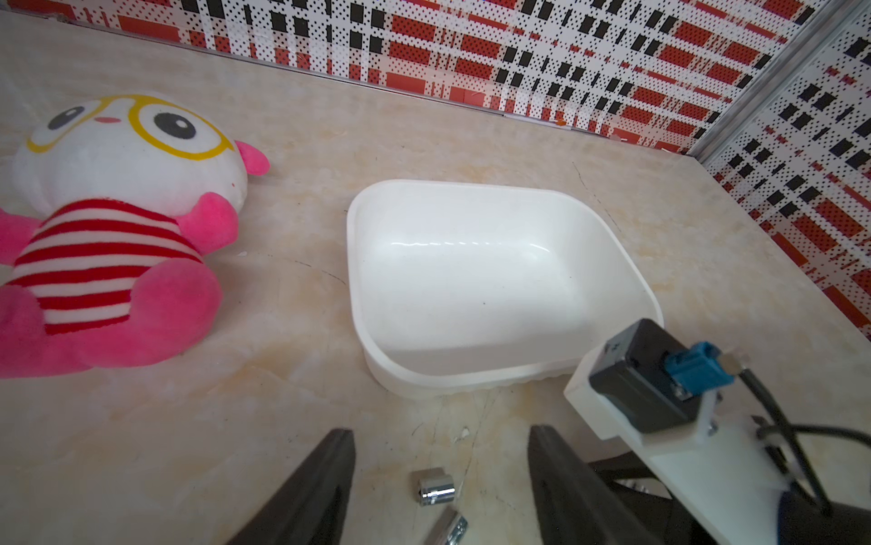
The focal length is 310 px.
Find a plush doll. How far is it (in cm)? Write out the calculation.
Location: (131, 173)
Opposite edges: (134, 94), (134, 365)
Size in pixels = 365 - 94 = 271 px
Physical size ≈ 16.1 cm
Depth = focal length × physical size / size in pixels = 310 × 16.1 / 271 = 18.4 cm
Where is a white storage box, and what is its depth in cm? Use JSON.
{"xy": [494, 279], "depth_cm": 30.8}
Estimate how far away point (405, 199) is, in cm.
26.5
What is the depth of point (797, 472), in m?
0.140
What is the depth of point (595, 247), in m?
0.305
